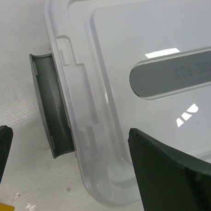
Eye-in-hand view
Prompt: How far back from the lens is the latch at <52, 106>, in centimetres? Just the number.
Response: 19

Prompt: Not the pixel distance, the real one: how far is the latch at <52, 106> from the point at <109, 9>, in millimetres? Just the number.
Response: 105

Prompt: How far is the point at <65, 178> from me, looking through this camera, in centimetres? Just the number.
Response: 31

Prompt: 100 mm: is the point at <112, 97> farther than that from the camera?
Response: yep

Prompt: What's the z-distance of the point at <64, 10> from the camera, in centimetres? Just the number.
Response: 17

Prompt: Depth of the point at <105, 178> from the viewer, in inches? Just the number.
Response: 7

